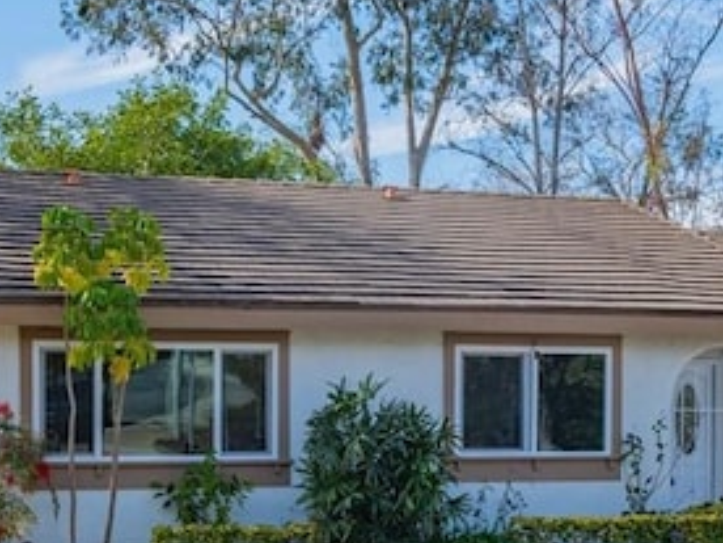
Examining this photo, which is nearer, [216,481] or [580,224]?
[216,481]

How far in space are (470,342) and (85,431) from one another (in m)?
4.36

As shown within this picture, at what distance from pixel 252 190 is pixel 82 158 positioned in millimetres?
14119

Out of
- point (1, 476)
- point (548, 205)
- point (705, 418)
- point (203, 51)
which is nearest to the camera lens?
point (1, 476)

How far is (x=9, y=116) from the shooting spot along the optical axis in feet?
121

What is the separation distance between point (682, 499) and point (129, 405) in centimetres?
681

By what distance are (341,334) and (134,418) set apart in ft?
7.91

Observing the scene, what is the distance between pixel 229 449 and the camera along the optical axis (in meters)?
16.5

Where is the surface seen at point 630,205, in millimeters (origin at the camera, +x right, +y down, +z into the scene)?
(4082, -998, 22610)

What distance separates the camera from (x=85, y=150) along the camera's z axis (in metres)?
34.6

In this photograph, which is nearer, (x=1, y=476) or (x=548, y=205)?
(x=1, y=476)

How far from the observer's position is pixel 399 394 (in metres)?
16.9

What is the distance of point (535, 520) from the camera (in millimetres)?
15765

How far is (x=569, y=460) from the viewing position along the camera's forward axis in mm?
17250

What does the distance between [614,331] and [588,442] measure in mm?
1326

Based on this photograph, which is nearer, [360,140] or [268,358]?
[268,358]

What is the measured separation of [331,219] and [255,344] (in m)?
3.81

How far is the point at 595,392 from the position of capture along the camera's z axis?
689 inches

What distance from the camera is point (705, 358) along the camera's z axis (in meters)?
18.7

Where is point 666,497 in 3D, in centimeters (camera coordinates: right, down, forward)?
(368, 272, 1788)

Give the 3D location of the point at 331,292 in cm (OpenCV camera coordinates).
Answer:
(-32, 23, 1656)

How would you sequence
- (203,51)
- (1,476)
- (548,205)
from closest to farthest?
(1,476), (548,205), (203,51)

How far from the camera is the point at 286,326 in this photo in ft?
54.4
